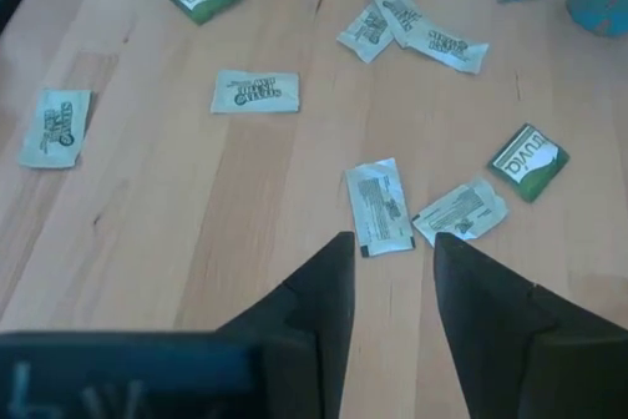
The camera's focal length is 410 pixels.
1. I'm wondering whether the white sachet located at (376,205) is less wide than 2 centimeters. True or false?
false
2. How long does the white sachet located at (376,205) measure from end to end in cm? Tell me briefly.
From one end to the other, the white sachet located at (376,205) is roughly 6.1 centimeters.
